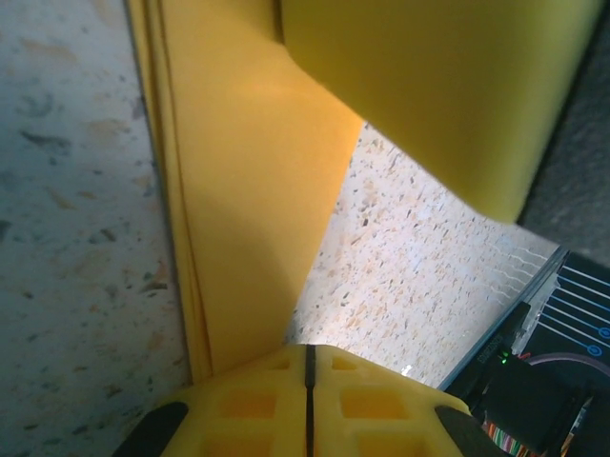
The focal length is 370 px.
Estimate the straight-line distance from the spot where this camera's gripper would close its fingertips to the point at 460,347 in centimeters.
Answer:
20.0

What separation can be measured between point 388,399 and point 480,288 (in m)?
0.180

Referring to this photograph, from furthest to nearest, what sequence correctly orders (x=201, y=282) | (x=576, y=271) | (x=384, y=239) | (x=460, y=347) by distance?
(x=576, y=271) > (x=460, y=347) > (x=384, y=239) > (x=201, y=282)

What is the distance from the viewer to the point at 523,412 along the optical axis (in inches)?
11.70

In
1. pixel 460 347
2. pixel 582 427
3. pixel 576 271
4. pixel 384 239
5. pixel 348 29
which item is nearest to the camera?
pixel 348 29

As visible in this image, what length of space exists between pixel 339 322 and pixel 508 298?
0.890 feet

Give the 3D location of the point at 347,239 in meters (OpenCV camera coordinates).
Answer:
(0.010, 0.003, 0.091)

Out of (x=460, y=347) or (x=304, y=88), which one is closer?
(x=304, y=88)

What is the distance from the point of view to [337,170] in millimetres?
76

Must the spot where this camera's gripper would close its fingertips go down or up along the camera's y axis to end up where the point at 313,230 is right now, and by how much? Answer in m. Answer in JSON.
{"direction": "up", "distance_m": 0.034}

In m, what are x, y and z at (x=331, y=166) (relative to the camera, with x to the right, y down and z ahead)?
(0.005, -0.012, 0.074)

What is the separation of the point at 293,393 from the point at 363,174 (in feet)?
0.159

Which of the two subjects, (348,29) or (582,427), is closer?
(348,29)

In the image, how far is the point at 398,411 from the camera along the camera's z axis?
2.52 inches

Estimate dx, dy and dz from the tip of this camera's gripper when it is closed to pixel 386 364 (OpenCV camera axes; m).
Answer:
(0.033, 0.023, 0.061)

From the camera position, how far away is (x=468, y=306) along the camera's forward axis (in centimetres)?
21.9

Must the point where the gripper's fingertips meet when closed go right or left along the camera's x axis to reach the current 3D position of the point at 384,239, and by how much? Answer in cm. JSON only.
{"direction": "right", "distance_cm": 2.1}

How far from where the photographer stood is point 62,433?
0.056 metres

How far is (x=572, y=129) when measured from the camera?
3.1 cm

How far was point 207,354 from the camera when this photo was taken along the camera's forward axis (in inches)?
2.78

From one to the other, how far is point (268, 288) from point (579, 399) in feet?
1.101

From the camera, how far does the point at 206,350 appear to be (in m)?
0.070

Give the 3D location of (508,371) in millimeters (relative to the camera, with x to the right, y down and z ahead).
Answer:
(174, 123, 314)

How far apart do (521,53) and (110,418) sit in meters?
0.074

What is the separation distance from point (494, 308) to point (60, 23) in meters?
0.319

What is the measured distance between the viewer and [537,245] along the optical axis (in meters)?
0.310
